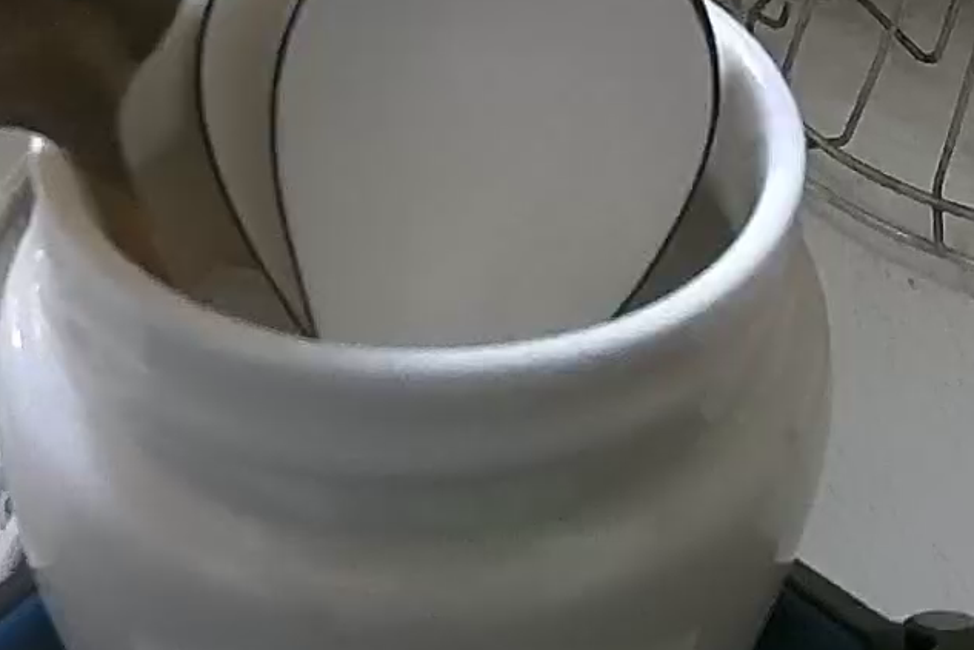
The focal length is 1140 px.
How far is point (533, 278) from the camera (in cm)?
9.5
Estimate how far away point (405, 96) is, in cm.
9.3
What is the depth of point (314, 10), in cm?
9.2
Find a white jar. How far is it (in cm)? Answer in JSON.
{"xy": [380, 607], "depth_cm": 7.7}
